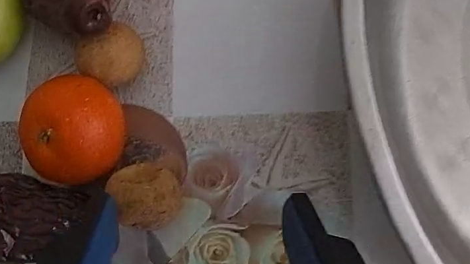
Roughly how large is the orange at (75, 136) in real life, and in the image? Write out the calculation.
Physical span ≈ 3.7 cm
Opposite edges: (47, 80), (96, 178)
Span in the image = √((96 − 47)² + (178 − 80)²) = 110 px
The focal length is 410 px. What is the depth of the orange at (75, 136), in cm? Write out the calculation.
Distance from the camera = focal length × physical span / span in the image = 410 × 3.7 / 110 = 13.8 cm
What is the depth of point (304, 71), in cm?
15.0
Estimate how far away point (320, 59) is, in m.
0.15
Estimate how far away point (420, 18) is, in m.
0.14
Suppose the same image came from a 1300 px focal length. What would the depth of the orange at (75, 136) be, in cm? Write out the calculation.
Distance from the camera = focal length × physical span / span in the image = 1300 × 3.7 / 110 = 43.7 cm
